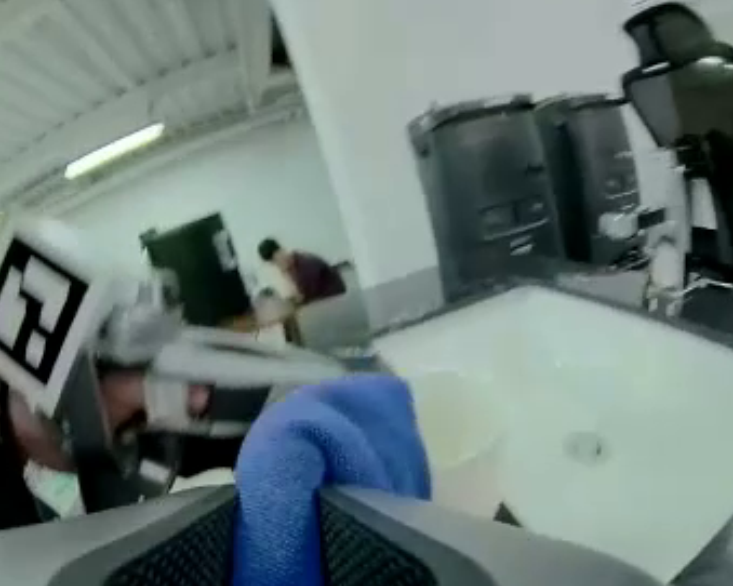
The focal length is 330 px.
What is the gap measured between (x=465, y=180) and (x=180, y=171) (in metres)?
3.492

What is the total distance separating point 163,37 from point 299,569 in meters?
3.071

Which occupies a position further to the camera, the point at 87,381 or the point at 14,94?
the point at 14,94

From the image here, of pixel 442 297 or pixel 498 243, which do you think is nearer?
pixel 442 297

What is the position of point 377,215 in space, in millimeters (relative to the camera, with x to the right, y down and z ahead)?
(40, -256, 1090)

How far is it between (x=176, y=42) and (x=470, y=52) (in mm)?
2142

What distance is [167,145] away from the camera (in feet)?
10.734

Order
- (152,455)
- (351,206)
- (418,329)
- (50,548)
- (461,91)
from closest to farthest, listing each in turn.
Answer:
(50,548), (152,455), (418,329), (351,206), (461,91)

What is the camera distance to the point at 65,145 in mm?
2198

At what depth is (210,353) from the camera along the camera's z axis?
134 mm

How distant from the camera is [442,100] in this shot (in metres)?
1.567

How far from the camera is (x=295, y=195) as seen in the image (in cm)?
389.6

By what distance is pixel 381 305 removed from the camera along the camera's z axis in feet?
2.019

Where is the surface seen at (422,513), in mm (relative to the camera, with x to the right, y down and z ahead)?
(18, 58, 79)

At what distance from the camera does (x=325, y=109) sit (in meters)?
1.017

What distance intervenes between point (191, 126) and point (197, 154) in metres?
0.347

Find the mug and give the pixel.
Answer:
(463, 418)

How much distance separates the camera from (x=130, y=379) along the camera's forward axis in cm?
11.5

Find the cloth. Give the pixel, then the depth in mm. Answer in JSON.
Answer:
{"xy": [292, 537], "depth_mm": 86}
